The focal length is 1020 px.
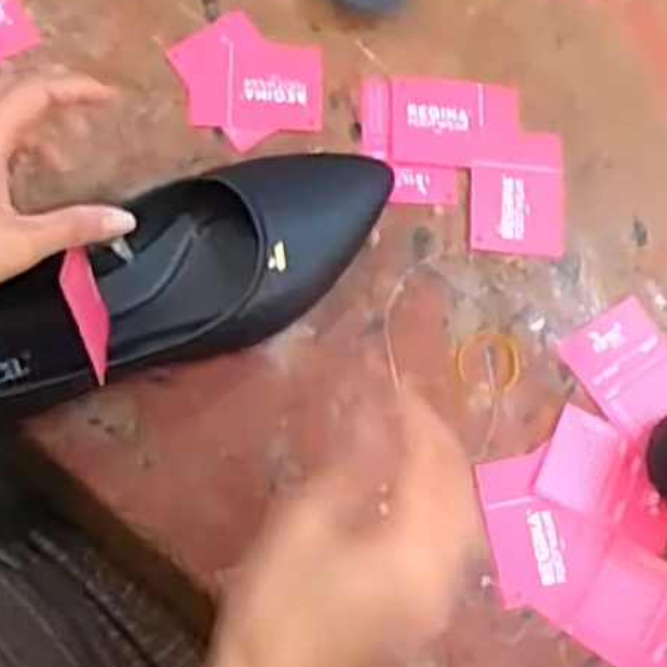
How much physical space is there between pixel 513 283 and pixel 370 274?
80 millimetres

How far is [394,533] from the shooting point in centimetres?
40.1

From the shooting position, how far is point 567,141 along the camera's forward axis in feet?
1.95

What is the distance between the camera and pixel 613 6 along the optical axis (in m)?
0.62

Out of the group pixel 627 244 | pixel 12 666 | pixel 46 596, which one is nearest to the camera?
pixel 12 666

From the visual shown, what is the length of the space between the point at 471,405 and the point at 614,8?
0.27m

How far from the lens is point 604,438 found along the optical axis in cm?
54.6

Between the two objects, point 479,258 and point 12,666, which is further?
point 479,258

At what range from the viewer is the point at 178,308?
0.55m

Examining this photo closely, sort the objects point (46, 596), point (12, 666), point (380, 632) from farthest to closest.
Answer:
point (46, 596) → point (12, 666) → point (380, 632)

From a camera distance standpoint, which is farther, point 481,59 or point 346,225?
point 481,59

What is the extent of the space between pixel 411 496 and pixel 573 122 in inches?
11.22

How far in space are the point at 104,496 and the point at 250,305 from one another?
4.85 inches

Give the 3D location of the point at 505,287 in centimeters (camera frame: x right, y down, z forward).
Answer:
(9.5, -2.5, 56.5)

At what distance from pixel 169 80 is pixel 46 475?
0.765ft

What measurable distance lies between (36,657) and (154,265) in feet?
0.66

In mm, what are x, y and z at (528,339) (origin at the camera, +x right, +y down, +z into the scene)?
(106, 3, 558)

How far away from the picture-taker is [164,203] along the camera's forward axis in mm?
542

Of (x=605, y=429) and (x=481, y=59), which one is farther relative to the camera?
(x=481, y=59)

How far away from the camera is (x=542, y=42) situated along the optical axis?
23.92 inches

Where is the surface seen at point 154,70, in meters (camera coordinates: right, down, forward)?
(-0.103, -0.152, 0.586)

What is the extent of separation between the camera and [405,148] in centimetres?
58.0

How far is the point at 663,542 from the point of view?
52.9 cm
